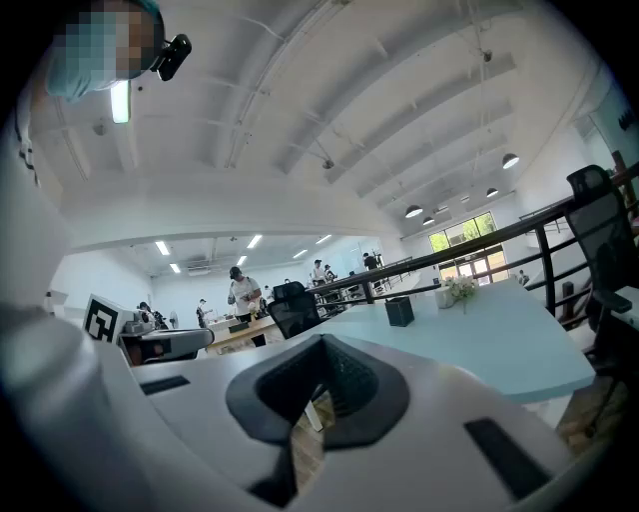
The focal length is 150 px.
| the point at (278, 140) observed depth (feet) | 8.1 |
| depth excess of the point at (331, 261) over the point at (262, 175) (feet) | 10.9 |
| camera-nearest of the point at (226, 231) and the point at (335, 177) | point at (226, 231) |
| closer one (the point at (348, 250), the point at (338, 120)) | point at (338, 120) |
